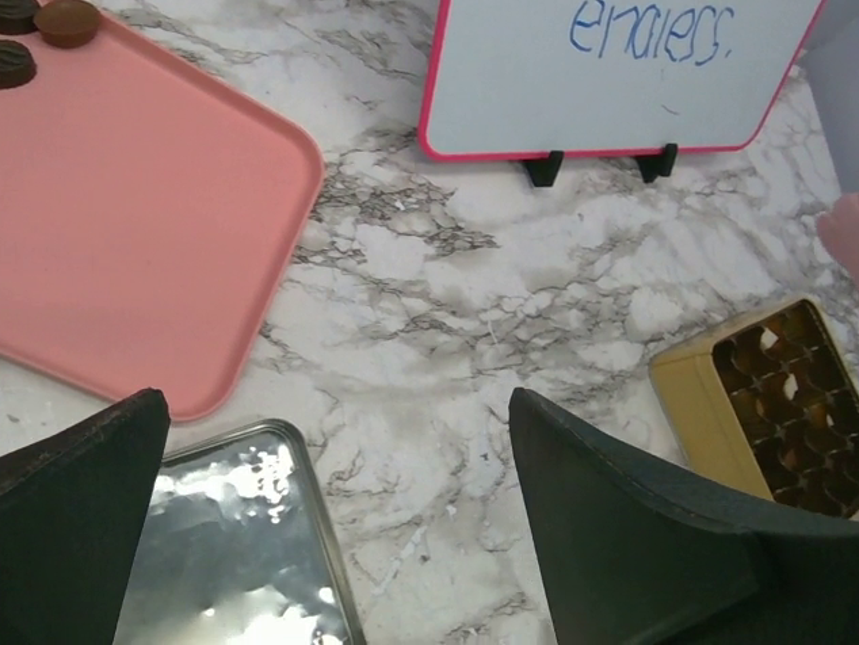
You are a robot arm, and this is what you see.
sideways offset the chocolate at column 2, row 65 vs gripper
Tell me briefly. Around 0.200 meters left.
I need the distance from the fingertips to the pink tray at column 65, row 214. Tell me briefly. Close to 0.267 meters.
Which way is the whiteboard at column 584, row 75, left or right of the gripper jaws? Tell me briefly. Right!
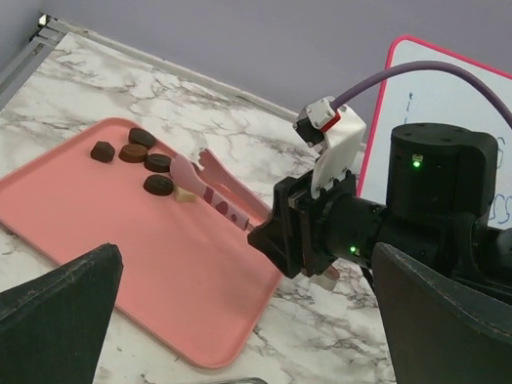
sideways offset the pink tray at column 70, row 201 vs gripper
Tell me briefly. Around 0.208 meters left.
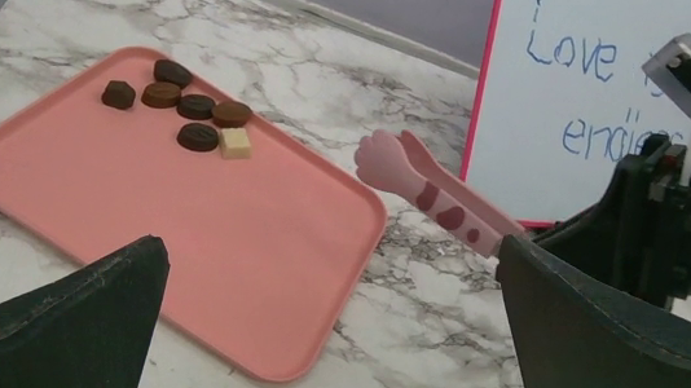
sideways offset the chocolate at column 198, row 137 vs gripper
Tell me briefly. Around 0.134 meters left.
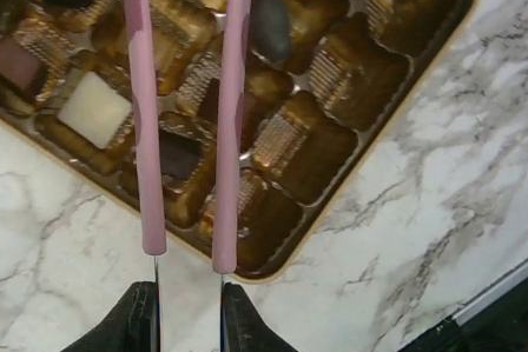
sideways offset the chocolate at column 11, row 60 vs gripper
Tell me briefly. Around 0.081 meters left.
